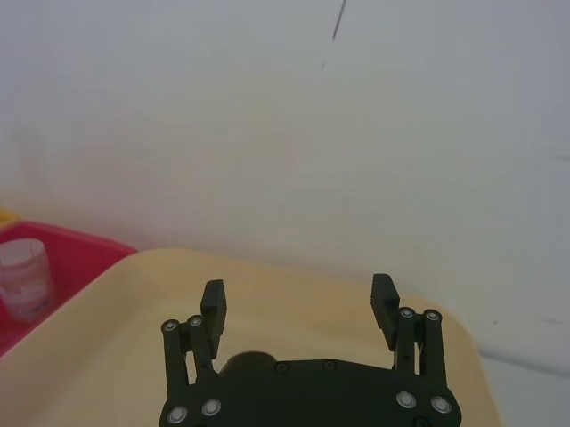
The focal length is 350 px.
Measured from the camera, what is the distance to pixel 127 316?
37.7 centimetres

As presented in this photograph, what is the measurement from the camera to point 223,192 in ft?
1.352

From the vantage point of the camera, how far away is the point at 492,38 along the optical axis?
27.3 cm

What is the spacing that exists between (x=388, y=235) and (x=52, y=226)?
0.392m

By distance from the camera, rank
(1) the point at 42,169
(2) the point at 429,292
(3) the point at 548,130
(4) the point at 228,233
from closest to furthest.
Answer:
(3) the point at 548,130 → (2) the point at 429,292 → (4) the point at 228,233 → (1) the point at 42,169

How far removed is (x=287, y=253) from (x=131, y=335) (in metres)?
0.191

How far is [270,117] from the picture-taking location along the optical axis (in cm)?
35.9

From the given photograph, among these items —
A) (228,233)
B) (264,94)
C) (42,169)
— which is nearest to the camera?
(264,94)

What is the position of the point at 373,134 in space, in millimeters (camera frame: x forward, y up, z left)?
(335, 76, -84)

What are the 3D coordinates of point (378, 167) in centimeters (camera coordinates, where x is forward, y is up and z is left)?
(34.7, 4.6, -9.1)

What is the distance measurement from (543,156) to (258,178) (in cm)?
26.8

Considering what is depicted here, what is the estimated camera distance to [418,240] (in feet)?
1.197

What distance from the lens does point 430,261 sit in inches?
14.55

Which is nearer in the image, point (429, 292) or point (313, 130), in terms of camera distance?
point (313, 130)

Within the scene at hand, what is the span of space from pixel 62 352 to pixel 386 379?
0.309 meters

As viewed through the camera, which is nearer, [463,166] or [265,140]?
[463,166]

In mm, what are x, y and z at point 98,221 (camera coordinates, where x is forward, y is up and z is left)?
(481, -11, 260)

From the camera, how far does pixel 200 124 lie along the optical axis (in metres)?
0.384

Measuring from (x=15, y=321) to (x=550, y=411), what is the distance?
54.5cm

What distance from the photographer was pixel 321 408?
0.099m

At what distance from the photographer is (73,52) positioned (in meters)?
0.390

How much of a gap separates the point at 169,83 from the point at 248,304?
25.6 cm

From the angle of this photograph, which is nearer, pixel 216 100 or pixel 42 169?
pixel 216 100
